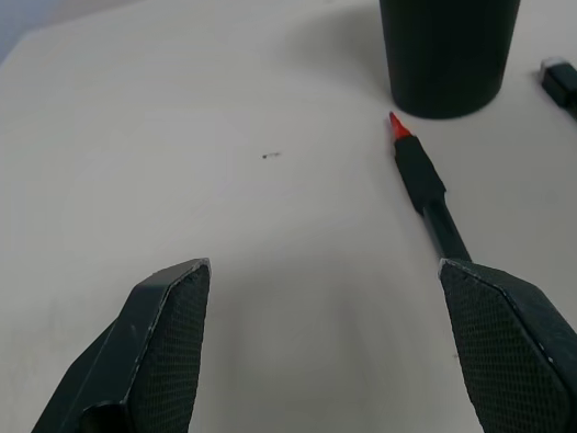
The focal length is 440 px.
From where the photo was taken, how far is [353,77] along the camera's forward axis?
27.4cm

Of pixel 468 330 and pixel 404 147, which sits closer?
pixel 468 330

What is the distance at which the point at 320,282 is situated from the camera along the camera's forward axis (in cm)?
17.6

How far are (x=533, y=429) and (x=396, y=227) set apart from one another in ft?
0.422

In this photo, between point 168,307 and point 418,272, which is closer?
point 168,307

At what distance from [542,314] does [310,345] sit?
0.314 feet

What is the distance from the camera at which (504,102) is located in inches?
9.11

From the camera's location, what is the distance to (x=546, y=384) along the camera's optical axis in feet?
0.201

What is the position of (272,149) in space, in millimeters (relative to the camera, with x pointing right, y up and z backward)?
(-9, 37, -244)

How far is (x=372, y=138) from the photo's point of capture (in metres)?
0.233

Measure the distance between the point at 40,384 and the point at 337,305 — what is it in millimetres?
127

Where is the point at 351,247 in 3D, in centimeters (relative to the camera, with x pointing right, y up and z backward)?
(2.7, -1.3, -18.6)

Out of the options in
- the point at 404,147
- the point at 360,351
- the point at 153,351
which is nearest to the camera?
the point at 153,351

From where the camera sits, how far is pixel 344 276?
0.176 m

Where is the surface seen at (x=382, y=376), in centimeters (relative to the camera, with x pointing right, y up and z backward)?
(3.1, -5.2, -13.9)

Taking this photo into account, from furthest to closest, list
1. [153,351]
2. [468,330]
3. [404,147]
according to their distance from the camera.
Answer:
1. [404,147]
2. [468,330]
3. [153,351]

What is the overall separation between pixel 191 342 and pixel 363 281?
10.0 centimetres

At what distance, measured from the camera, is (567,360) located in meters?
0.061

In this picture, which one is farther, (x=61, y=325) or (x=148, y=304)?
(x=61, y=325)

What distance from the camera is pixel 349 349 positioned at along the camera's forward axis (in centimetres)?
15.1

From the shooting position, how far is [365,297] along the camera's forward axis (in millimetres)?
167

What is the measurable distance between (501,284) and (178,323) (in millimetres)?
59

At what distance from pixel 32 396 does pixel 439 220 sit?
0.596 feet
